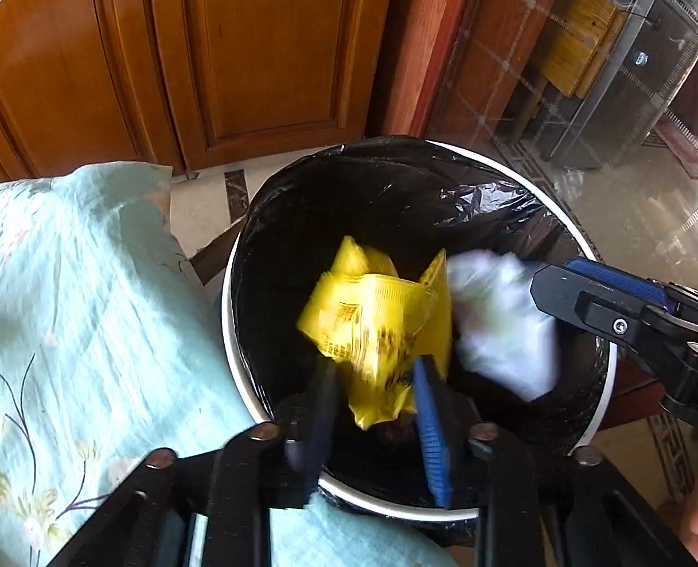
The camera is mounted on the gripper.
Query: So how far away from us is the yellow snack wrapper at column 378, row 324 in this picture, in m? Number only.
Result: 0.119
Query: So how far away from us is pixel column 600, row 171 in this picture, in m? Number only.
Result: 0.322
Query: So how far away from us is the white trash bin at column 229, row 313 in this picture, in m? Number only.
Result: 0.135
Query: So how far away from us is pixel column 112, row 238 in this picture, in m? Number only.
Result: 0.180
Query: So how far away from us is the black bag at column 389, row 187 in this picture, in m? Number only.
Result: 0.205
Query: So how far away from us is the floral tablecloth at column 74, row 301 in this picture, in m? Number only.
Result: 0.160
